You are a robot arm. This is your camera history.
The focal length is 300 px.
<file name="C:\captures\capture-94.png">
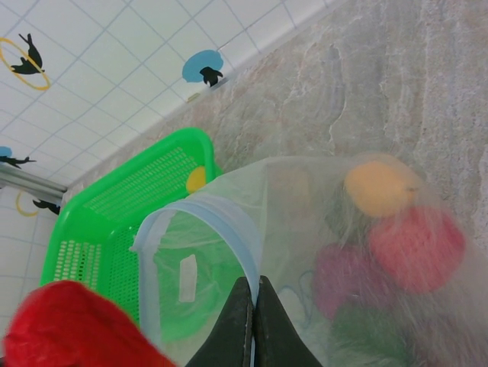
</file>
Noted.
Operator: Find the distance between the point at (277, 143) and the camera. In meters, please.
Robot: Around 0.441 metres.
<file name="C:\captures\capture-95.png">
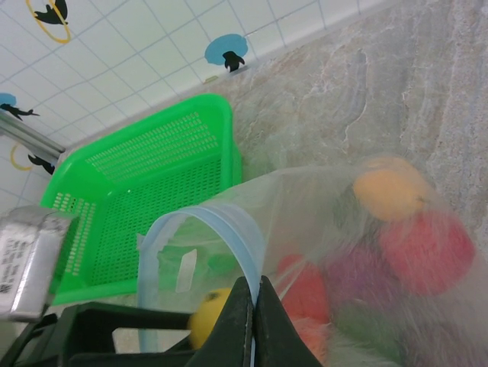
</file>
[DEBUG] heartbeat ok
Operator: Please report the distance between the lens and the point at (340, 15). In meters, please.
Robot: Around 0.523 metres.
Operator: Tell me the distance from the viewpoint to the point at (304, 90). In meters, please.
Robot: Around 0.472 metres.
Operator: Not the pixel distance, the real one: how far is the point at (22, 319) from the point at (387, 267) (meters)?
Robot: Around 0.266 metres.
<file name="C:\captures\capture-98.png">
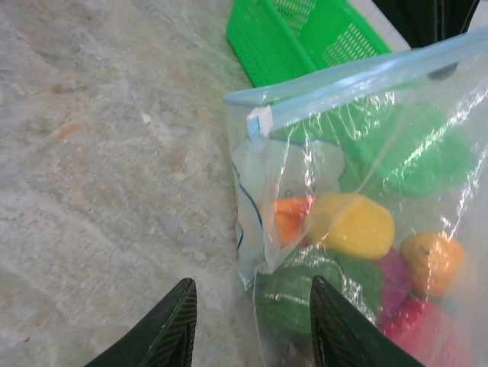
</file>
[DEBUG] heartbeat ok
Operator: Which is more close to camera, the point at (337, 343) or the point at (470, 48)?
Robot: The point at (337, 343).
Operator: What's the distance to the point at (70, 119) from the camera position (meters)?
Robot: Around 0.237 metres.
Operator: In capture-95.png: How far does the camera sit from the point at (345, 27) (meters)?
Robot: Around 0.509 metres.
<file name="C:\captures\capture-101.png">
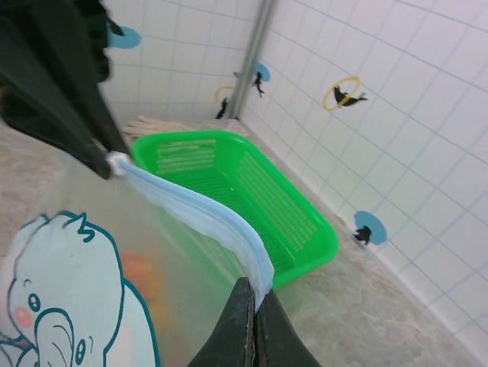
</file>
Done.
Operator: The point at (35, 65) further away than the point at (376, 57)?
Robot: No.
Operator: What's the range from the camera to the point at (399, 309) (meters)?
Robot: Around 0.557 metres.
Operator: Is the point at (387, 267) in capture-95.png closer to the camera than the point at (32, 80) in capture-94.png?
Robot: Yes.
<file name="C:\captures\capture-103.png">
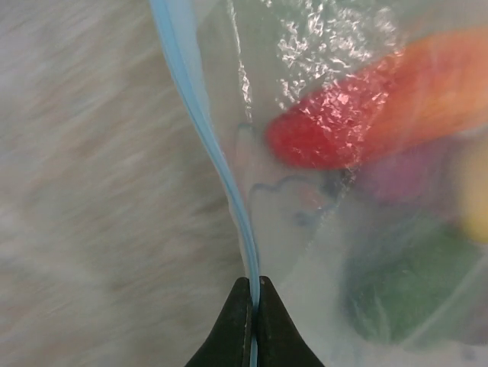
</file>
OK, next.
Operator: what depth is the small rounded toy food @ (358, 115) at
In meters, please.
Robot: Around 0.168 metres.
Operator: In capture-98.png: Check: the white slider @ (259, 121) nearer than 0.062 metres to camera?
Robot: No.
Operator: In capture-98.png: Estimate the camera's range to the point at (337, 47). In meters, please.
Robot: Around 0.516 metres.
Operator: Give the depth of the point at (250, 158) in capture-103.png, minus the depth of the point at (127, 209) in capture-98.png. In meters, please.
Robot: -0.054 metres.
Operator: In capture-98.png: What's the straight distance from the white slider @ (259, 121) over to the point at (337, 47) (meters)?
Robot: Around 0.460 metres.
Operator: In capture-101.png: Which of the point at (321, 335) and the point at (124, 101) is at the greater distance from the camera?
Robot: The point at (124, 101).
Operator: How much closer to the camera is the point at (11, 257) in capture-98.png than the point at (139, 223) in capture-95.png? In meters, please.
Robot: 0.335 metres.
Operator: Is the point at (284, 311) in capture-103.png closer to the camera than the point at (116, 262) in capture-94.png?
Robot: Yes.
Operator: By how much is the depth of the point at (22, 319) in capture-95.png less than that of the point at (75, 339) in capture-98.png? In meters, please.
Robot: 0.050 metres.
